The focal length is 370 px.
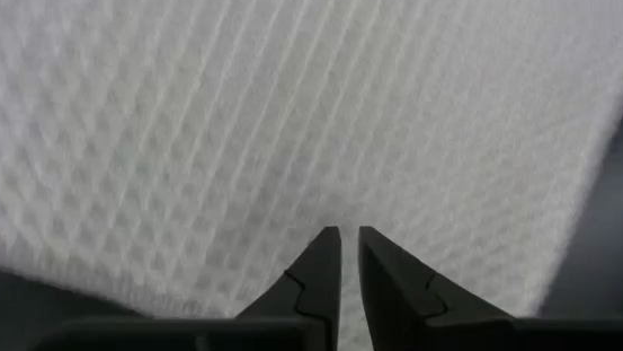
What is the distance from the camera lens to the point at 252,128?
121 millimetres

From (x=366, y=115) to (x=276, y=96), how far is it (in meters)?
0.033

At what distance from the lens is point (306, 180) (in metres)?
0.127

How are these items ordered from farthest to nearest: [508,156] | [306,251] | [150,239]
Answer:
[508,156] → [150,239] → [306,251]

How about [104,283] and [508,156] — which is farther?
[508,156]

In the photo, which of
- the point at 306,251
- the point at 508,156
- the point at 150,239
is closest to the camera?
the point at 306,251

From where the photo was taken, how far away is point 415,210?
0.140m

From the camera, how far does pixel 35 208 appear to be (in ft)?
0.339

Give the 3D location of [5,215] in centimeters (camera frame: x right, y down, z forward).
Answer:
(-8.5, 1.1, 10.1)

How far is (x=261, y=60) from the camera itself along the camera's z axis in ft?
0.397

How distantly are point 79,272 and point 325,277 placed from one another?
0.260 ft

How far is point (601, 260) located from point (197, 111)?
18.9cm

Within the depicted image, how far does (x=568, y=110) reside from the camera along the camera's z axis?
153 mm

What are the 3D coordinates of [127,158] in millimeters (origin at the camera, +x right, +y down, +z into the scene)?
(-56, -5, 111)

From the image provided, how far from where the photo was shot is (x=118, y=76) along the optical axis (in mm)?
110

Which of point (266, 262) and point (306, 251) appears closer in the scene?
point (306, 251)

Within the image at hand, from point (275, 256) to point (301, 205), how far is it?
0.064ft

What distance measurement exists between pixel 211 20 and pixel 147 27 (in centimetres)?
1.9

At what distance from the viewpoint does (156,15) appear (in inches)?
4.40

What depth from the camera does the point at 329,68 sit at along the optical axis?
0.128 meters

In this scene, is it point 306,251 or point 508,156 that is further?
point 508,156

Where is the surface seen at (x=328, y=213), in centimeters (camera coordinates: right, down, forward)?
(0.6, 1.4, 13.0)
